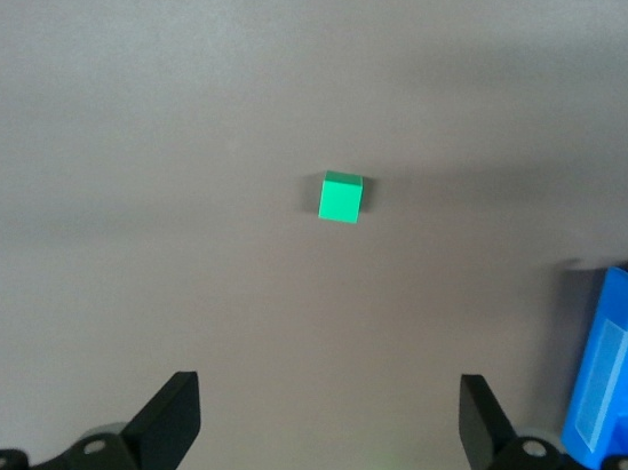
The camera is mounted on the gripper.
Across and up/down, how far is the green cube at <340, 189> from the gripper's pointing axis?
Left 0.6 cm, then up 8.2 cm
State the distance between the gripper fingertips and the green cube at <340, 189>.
About 24.5 cm
